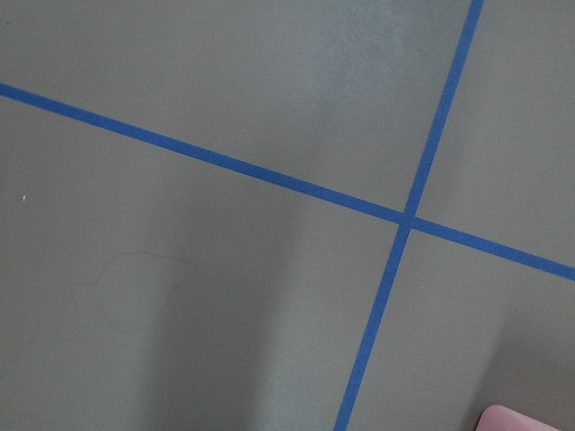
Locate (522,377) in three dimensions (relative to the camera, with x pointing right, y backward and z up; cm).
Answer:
(18.8, -33.3, -13.2)

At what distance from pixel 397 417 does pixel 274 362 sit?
4.29 inches

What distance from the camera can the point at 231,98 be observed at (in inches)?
13.76

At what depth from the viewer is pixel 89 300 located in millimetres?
349

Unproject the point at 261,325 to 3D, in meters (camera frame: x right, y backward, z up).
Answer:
(-0.022, -0.343, -0.092)

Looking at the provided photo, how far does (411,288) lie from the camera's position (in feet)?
1.112

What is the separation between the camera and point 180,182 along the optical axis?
0.349m

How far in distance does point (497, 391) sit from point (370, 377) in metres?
0.102

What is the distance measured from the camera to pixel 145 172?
0.350 meters

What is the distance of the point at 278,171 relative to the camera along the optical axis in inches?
13.62

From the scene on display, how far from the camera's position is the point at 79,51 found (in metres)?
0.356

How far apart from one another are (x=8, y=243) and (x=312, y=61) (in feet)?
0.985

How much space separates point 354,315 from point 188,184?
0.576 ft

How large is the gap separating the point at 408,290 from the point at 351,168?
0.110 metres

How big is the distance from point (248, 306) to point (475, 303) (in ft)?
0.607

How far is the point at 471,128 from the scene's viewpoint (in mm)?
341

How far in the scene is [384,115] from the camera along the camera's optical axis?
34.4cm

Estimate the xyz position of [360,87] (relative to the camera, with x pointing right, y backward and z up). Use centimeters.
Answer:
(6.0, -34.6, 10.6)
